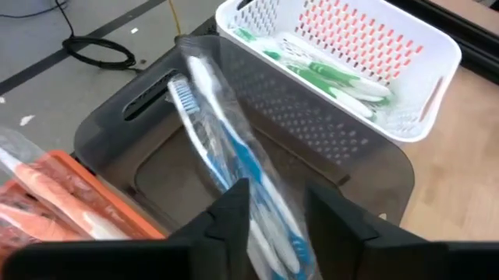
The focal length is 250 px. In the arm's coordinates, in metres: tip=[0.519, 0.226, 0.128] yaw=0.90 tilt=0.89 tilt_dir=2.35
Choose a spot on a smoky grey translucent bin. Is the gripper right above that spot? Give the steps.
Smoky grey translucent bin: pixel (313, 133)
Where the gripper would land: (242, 238)
Gap right in the image ≈ 0.059 m
Gap up in the image ≈ 0.086 m
Image right, in the arm's axes = (cos(yaw), sin(yaw)) = (cos(0.90), sin(0.90)) = (0.622, 0.783)
Image up, in the arm's axes = (-sin(yaw), cos(yaw)) = (-0.783, 0.622)
Move = gap right × image right + gap up × image up = 0.059 × (0.622, 0.783) + 0.086 × (-0.783, 0.622) = (-0.031, 0.100) m
Target = tip + move = (0.519, 0.226) + (-0.031, 0.100) = (0.488, 0.326) m
Distance to move = √((-0.031)² + 0.100²) = 0.105 m
Lined up (within 0.02 m)? 0.105 ≥ 0.02, so no
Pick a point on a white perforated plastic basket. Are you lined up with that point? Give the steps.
White perforated plastic basket: pixel (422, 47)
Where the gripper would land: (242, 238)
Gap right in the image ≈ 0.170 m
Gap up in the image ≈ 0.172 m
Image right, in the arm's axes = (cos(yaw), sin(yaw)) = (cos(0.90), sin(0.90)) = (0.622, 0.783)
Image up, in the arm's axes = (-sin(yaw), cos(yaw)) = (-0.783, 0.622)
Move = gap right × image right + gap up × image up = 0.170 × (0.622, 0.783) + 0.172 × (-0.783, 0.622) = (-0.029, 0.240) m
Target = tip + move = (0.519, 0.226) + (-0.029, 0.240) = (0.490, 0.466) m
Distance to move = √((-0.029)² + 0.240²) = 0.242 m
Lined up (within 0.02 m)? 0.242 ≥ 0.02, so no
